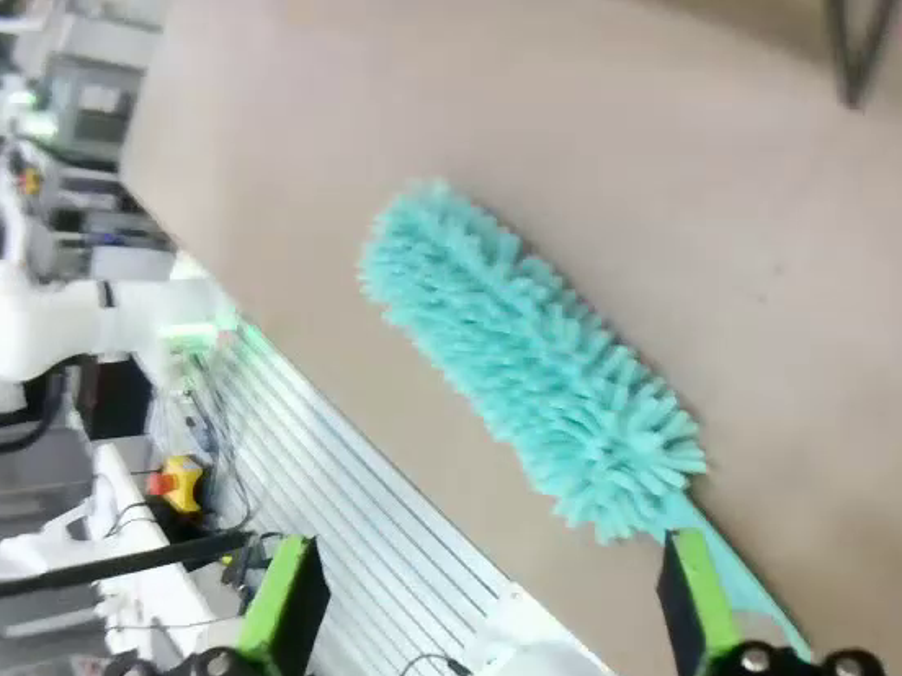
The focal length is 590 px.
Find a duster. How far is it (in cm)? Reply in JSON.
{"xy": [526, 382], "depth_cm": 35.5}
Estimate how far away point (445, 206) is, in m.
0.40
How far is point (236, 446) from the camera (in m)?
0.90
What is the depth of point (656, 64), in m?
0.33
